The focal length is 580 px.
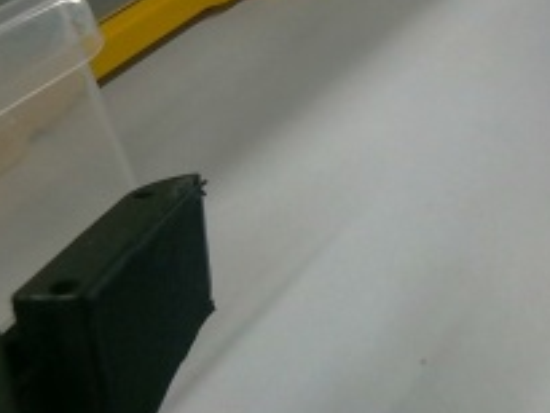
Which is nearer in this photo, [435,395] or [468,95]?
[435,395]

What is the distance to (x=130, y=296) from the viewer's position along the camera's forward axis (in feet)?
0.252

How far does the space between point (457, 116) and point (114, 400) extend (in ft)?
0.645

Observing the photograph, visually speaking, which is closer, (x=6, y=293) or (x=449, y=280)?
(x=449, y=280)

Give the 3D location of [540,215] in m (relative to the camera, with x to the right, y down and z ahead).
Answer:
(0.096, 0.004, 0.199)

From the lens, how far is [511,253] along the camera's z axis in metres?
0.192

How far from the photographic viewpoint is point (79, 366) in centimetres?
7.1

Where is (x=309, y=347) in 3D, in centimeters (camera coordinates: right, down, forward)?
(1.2, 4.3, 18.4)

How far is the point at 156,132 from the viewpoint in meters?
0.251

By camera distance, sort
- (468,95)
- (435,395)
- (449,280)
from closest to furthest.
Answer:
1. (435,395)
2. (449,280)
3. (468,95)

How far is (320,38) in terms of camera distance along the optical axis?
27.8cm

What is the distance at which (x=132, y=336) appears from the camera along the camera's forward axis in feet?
0.254

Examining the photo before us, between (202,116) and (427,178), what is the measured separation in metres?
0.099

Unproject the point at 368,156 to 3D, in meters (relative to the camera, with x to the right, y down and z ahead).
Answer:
(0.038, -0.020, 0.228)

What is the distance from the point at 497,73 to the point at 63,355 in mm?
229

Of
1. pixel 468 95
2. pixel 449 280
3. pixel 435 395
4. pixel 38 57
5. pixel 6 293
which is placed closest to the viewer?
pixel 38 57

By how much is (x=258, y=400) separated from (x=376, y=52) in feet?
0.542

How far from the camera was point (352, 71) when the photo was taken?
10.26 inches

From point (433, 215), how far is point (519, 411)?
7.3 cm

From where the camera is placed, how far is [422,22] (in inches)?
10.91

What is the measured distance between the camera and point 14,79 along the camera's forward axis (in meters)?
0.131

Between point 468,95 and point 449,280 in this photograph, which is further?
point 468,95
